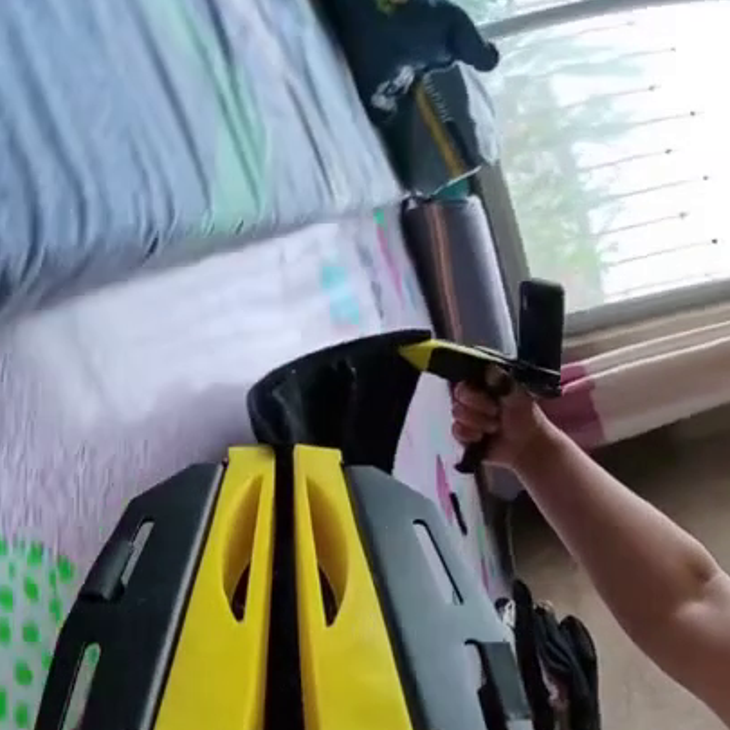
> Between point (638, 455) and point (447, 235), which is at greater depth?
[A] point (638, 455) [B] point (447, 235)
[A] point (638, 455)
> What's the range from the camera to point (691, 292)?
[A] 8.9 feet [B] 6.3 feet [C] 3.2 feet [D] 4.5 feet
[B] 6.3 feet
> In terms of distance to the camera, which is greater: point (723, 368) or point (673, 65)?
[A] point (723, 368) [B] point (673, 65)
[B] point (673, 65)
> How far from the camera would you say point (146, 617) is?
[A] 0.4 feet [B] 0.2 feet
[B] 0.2 feet
